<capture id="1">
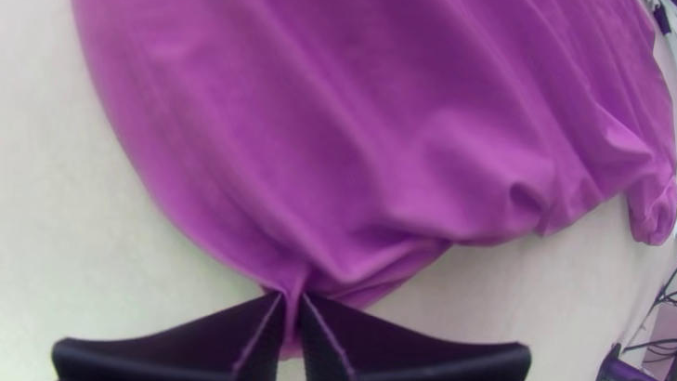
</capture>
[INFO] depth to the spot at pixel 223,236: 10.3 centimeters
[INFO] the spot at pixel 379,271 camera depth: 11.7 centimeters
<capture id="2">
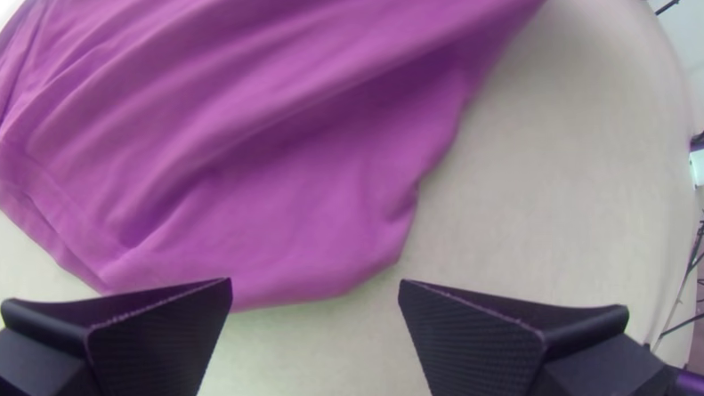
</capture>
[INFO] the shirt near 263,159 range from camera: 13.5 centimeters
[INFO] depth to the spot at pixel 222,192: 13.1 centimeters
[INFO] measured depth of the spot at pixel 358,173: 13.9 centimeters
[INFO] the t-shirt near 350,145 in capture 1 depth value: 11.5 centimeters
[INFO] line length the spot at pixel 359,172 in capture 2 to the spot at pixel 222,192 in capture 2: 6.3 centimeters
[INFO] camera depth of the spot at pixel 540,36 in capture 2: 18.5 centimeters
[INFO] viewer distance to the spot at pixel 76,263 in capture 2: 11.9 centimeters
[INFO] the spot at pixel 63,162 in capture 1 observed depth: 8.7 centimeters
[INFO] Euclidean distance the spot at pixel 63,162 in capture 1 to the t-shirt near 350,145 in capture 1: 11.0 centimeters
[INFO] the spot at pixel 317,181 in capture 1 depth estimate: 11.4 centimeters
